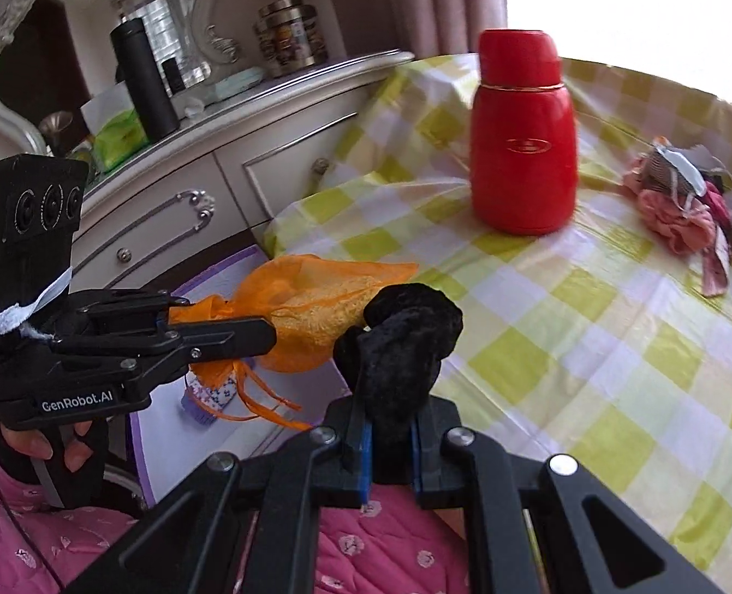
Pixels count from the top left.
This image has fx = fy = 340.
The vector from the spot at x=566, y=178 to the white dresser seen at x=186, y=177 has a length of 53 centimetres.
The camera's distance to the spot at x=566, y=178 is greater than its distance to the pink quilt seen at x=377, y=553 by 10 centimetres.
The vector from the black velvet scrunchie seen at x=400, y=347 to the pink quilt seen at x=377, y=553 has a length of 21 centimetres.
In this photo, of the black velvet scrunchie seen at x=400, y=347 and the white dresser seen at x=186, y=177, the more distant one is the white dresser.
